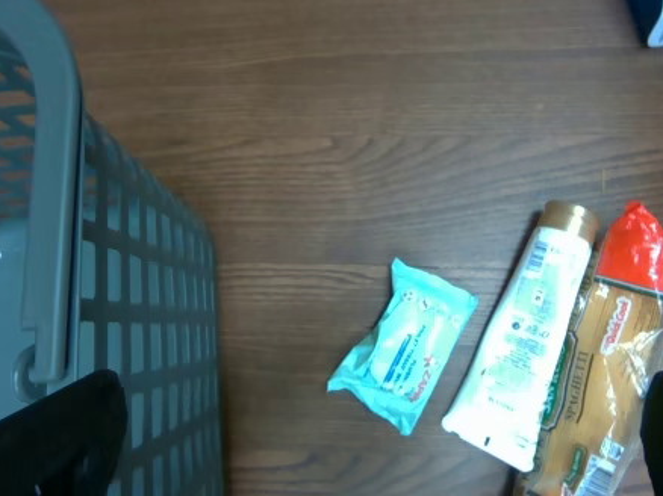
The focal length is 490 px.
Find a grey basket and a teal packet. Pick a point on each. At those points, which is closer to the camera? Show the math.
Grey basket: at (52, 286), depth ≈ 16.9 cm
Teal packet: at (389, 369), depth ≈ 39.9 cm
Comparison: 16.9 < 39.9
Closer: grey basket
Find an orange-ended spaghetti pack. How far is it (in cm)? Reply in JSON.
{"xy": [618, 337], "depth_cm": 37.6}
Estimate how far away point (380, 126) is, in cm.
47.6
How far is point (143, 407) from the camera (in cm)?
26.0
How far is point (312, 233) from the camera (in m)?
0.459
